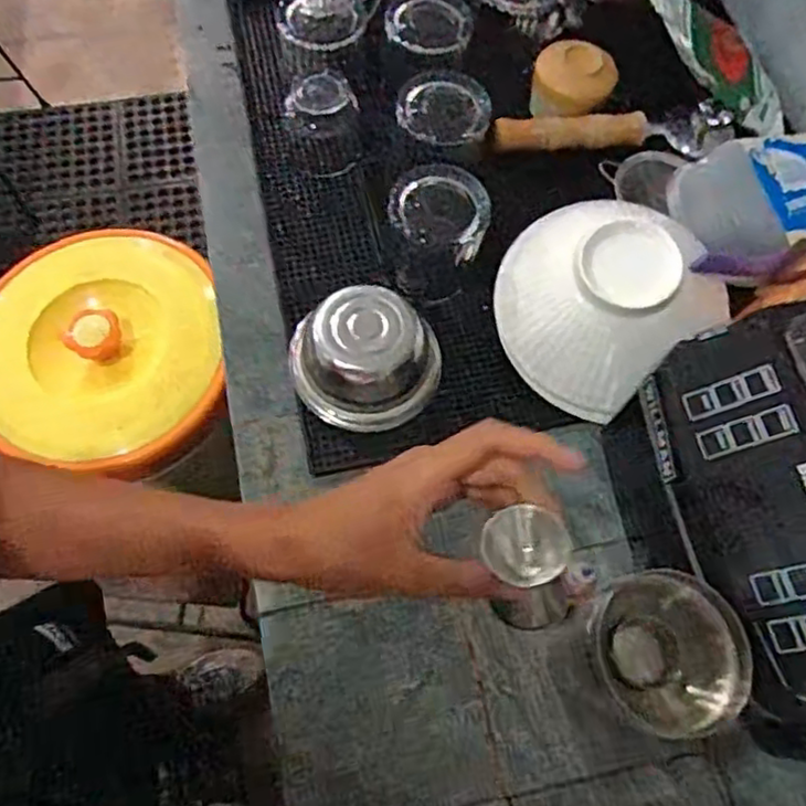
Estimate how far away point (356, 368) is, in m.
0.548
